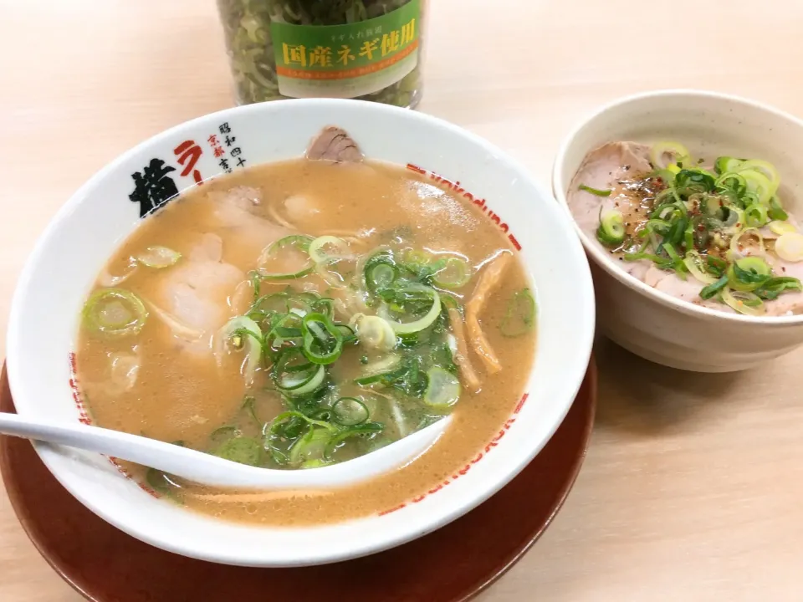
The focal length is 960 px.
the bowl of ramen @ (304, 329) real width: 8.5 in
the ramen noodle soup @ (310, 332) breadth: 6.7 in
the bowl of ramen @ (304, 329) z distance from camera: 13.4 in
